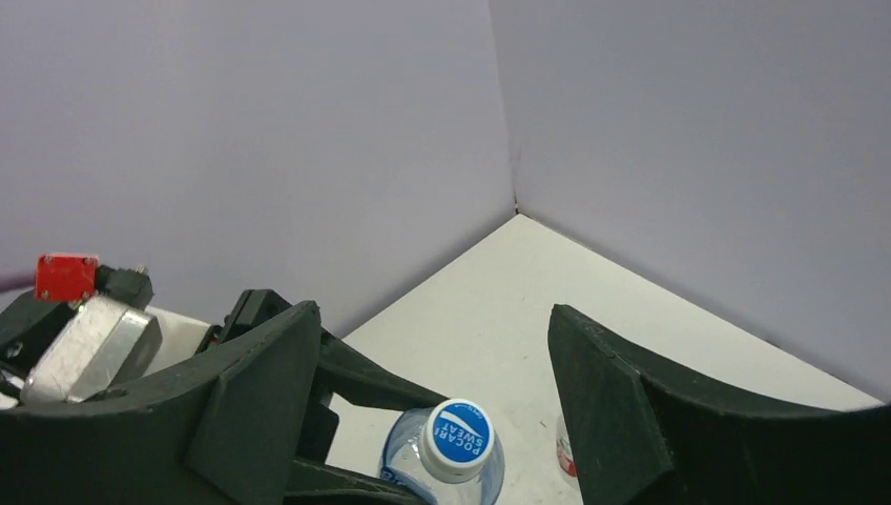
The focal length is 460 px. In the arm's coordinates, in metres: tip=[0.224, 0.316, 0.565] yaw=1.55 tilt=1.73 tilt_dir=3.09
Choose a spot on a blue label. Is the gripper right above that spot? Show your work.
Blue label: pixel (459, 425)
Where the gripper would land: (468, 420)
Offset right in the image ≈ -0.004 m
Offset up in the image ≈ -0.002 m
Image right, in the arm's axes = (cos(yaw), sin(yaw)) = (cos(1.55), sin(1.55)) = (0.021, 1.000)
Image up, in the arm's axes = (-sin(yaw), cos(yaw)) = (-1.000, 0.021)
Move = offset right × image right + offset up × image up = -0.004 × (0.021, 1.000) + (-0.002) × (-1.000, 0.021) = (0.002, -0.004) m
Goal = tip + move = (0.224, 0.316) + (0.002, -0.004) = (0.226, 0.312) m
Distance to move = √(0.002² + (-0.004)²) = 0.004 m
Lined up (within 0.02 m)? 0.004 < 0.02, so yes
